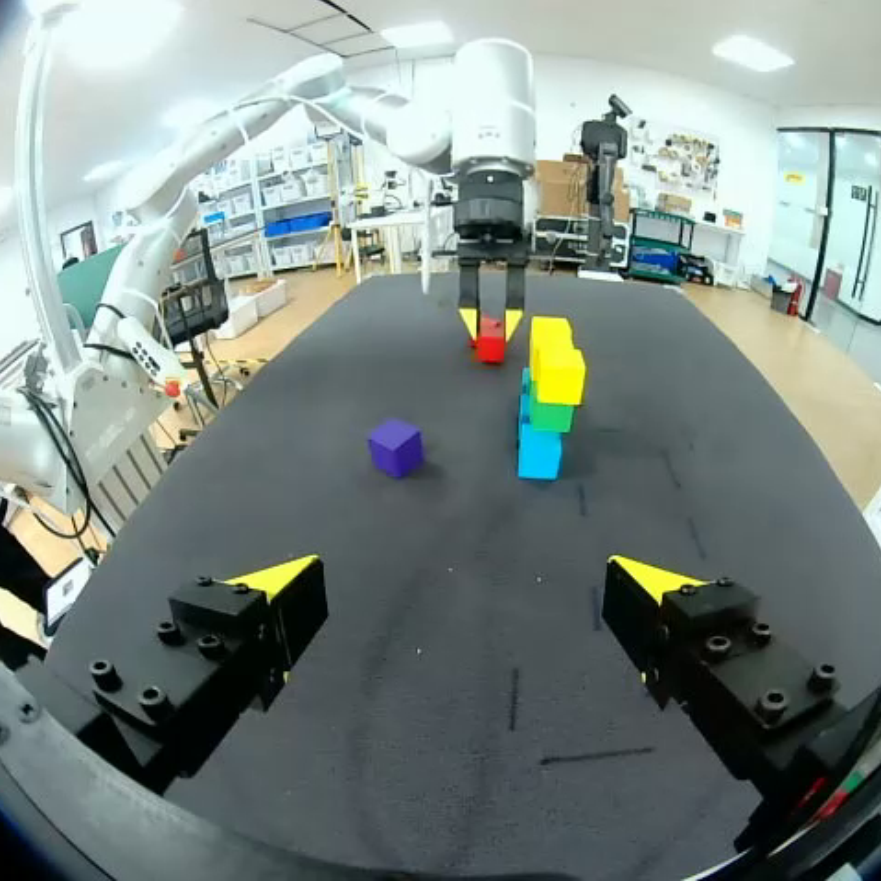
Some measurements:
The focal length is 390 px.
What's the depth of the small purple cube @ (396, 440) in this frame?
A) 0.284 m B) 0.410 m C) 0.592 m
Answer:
A)
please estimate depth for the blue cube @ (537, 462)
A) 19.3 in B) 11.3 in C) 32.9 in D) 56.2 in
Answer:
B)
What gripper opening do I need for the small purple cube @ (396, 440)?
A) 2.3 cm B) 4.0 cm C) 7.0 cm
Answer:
B)
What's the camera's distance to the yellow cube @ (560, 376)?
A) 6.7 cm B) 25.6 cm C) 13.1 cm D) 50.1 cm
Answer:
B)
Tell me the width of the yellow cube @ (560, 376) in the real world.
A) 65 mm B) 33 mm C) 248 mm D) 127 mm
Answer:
B)
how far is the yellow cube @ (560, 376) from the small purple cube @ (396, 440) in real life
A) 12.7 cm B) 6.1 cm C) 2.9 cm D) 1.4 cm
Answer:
A)
